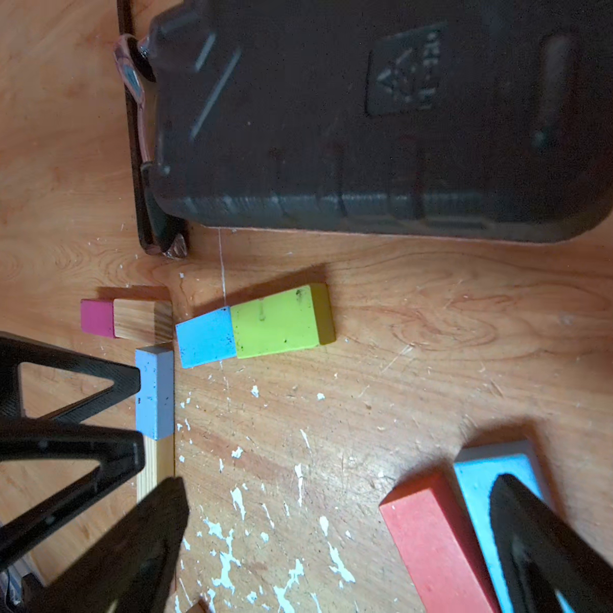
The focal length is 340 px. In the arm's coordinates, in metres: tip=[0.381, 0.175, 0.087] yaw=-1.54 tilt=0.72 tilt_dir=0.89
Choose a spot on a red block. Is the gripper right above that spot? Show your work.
Red block: pixel (439, 547)
Going straight down, the gripper lands at: (429, 418)
Offset right in the image ≈ 0.010 m
Offset up in the image ≈ -0.044 m
Image right, in the arm's axes = (cos(yaw), sin(yaw)) = (cos(-1.54), sin(-1.54)) = (0.031, -1.000)
Image up, in the arm's axes = (-sin(yaw), cos(yaw)) = (1.000, 0.031)
Move = offset right × image right + offset up × image up = 0.010 × (0.031, -1.000) + (-0.044) × (1.000, 0.031) = (-0.044, -0.011) m
Goal = tip + move = (0.381, 0.175) + (-0.044, -0.011) = (0.337, 0.164) m
Length of the move = √((-0.044)² + (-0.011)²) = 0.045 m
Lined up (within 0.02 m)? 0.045 ≥ 0.02, so no
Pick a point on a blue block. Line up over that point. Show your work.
Blue block: pixel (476, 478)
Going straight down, the gripper lands at: (429, 418)
Offset right in the image ≈ 0.023 m
Offset up in the image ≈ -0.014 m
Image right, in the arm's axes = (cos(yaw), sin(yaw)) = (cos(-1.54), sin(-1.54)) = (0.031, -1.000)
Image up, in the arm's axes = (-sin(yaw), cos(yaw)) = (1.000, 0.031)
Move = offset right × image right + offset up × image up = 0.023 × (0.031, -1.000) + (-0.014) × (1.000, 0.031) = (-0.013, -0.023) m
Goal = tip + move = (0.381, 0.175) + (-0.013, -0.023) = (0.368, 0.152) m
Length of the move = √((-0.013)² + (-0.023)²) = 0.026 m
Lined up before moving (within 0.02 m)? 0.026 ≥ 0.02, so no
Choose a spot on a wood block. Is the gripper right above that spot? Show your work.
Wood block: pixel (134, 318)
Going straight down, the gripper lands at: (429, 418)
Offset right in the image ≈ -0.230 m
Offset up in the image ≈ 0.032 m
Image right, in the arm's axes = (cos(yaw), sin(yaw)) = (cos(-1.54), sin(-1.54)) = (0.031, -1.000)
Image up, in the arm's axes = (-sin(yaw), cos(yaw)) = (1.000, 0.031)
Move = offset right × image right + offset up × image up = -0.230 × (0.031, -1.000) + 0.032 × (1.000, 0.031) = (0.025, 0.231) m
Goal = tip + move = (0.381, 0.175) + (0.025, 0.231) = (0.406, 0.406) m
Length of the move = √(0.025² + 0.231²) = 0.232 m
Lined up (within 0.02 m)? 0.232 ≥ 0.02, so no
